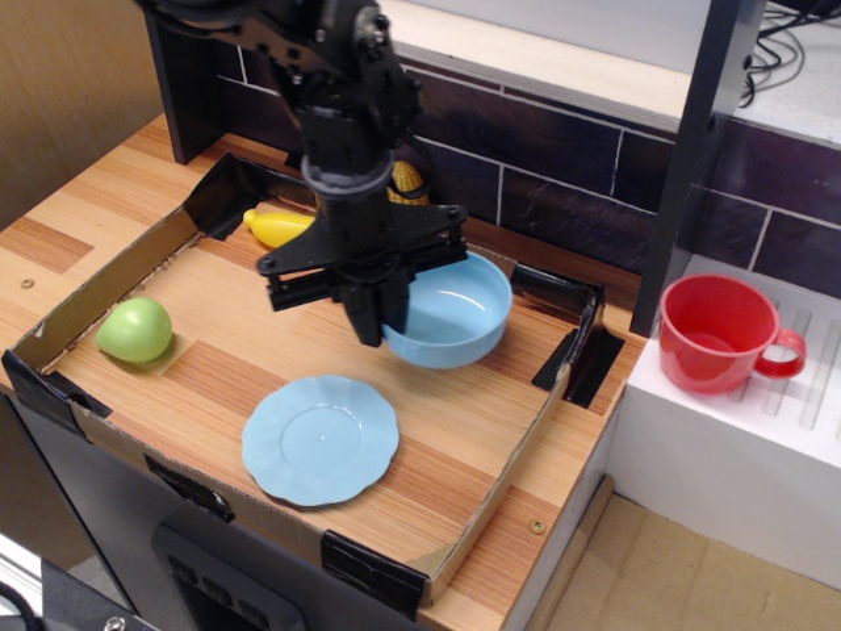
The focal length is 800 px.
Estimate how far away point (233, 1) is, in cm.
22.0
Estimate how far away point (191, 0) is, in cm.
21.7
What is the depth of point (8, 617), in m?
0.257
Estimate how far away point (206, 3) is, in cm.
21.7
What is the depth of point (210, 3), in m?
0.218
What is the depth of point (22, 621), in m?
0.256
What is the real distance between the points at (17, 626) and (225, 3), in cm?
20.3
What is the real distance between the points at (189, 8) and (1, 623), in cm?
20.0
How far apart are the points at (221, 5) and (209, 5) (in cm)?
0.3
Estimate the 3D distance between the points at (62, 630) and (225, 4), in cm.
19.8
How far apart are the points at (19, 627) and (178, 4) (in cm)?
19.8
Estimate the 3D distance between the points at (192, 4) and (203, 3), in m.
0.003
